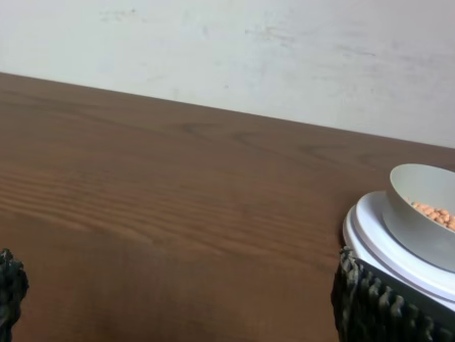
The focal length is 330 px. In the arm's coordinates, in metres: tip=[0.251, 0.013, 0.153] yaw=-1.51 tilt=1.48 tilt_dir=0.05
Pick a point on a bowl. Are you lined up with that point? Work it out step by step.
Bowl: at (435, 187)
Where the gripper would land, going straight down: below the image
Gap right in the image: about 0.285 m
Gap up in the image: about 0.221 m
Image right, in the arm's axes = (cos(yaw), sin(yaw)) = (cos(-1.51), sin(-1.51)) = (0.061, -0.998)
Image up, in the arm's axes = (-sin(yaw), cos(yaw)) = (0.998, 0.061)
Move = gap right * image right + gap up * image up = 0.285 * (0.061, -0.998) + 0.221 * (0.998, 0.061) = (0.238, -0.271) m
New position = tip + move = (0.251, 0.013) + (0.238, -0.271) = (0.489, -0.258) m
Distance to move = sqrt(0.238^2 + (-0.271)^2) = 0.361 m
Lined up (within 0.02 m)? 0.361 >= 0.02, so no
